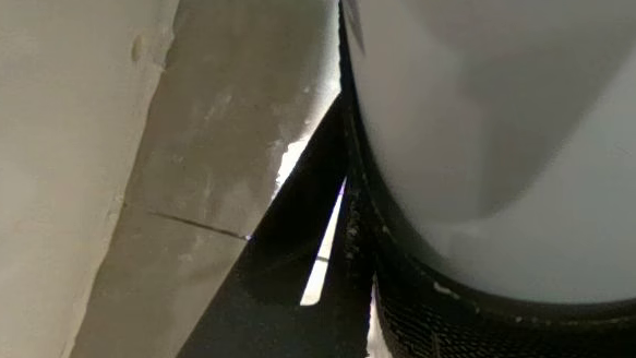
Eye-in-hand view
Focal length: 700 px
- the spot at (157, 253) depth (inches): 18.9
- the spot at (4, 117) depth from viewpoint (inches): 17.6
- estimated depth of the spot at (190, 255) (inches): 18.9
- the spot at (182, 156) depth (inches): 18.9
